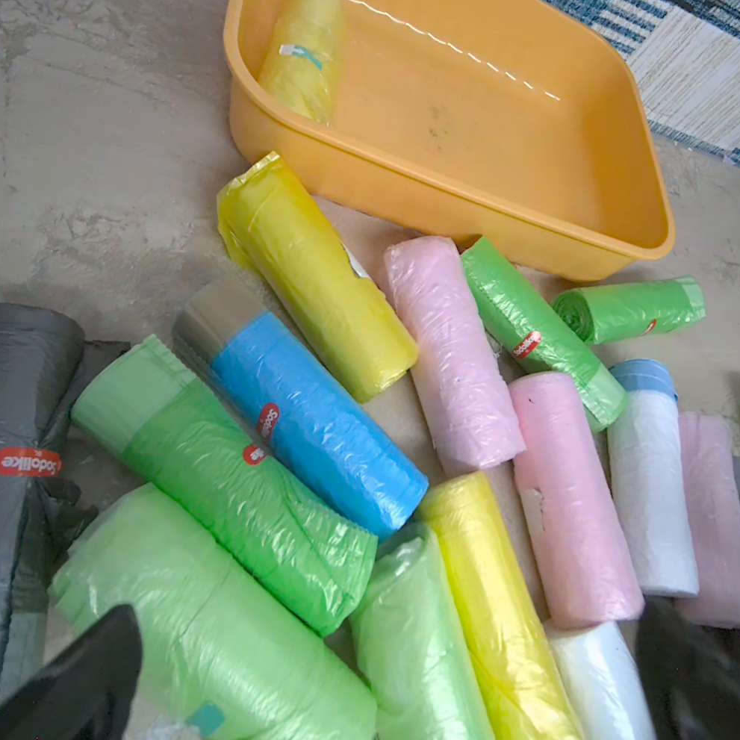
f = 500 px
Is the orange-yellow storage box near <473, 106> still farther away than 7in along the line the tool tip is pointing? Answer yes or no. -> Yes.
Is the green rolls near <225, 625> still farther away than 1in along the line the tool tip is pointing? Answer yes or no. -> Yes.
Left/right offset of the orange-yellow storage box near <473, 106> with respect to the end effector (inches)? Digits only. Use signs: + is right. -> 2.9
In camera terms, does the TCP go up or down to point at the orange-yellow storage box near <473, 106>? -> up
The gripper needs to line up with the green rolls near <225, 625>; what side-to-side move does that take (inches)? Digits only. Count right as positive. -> -2.5
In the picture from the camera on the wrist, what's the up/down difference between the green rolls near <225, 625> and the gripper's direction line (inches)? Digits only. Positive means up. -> -3.5
